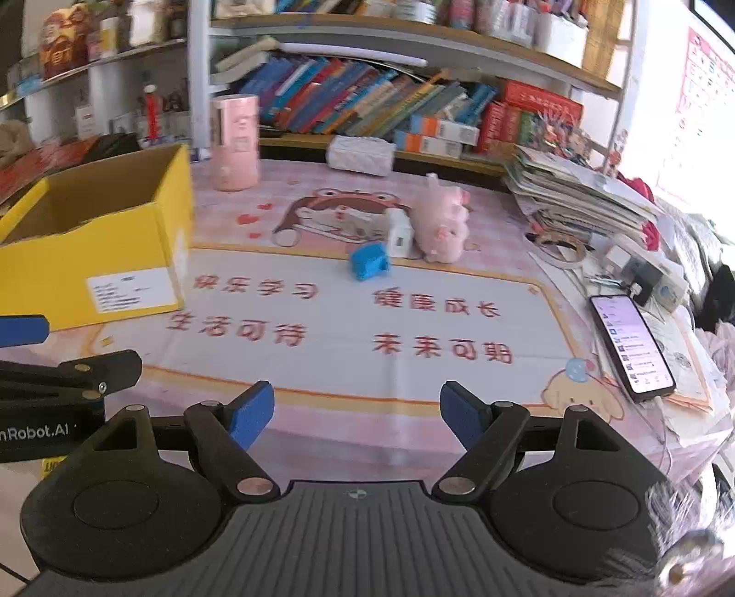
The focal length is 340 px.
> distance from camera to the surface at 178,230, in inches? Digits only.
12.8
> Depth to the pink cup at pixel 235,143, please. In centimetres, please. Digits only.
48.5
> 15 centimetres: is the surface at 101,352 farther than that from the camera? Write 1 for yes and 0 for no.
1
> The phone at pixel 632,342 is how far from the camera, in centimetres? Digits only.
30.4
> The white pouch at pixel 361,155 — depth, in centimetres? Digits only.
59.9
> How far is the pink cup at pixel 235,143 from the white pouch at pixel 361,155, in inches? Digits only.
9.2
